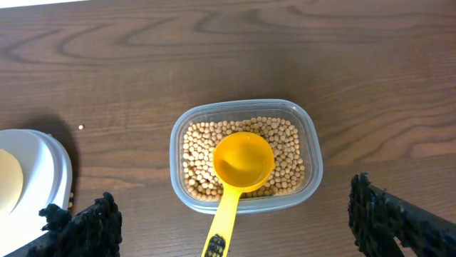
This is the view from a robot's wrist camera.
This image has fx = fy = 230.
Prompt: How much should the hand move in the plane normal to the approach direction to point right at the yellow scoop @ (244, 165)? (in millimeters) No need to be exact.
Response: 20 right; 72 down

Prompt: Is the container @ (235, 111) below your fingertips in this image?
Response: no

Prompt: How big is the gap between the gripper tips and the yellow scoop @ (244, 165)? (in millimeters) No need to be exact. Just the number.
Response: 160

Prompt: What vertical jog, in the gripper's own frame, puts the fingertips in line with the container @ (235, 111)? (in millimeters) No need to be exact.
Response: 25 down

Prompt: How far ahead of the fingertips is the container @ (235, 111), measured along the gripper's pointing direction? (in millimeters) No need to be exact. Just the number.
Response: 183

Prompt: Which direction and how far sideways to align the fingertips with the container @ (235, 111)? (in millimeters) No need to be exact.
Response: 10 right

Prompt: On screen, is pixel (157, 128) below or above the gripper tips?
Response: above

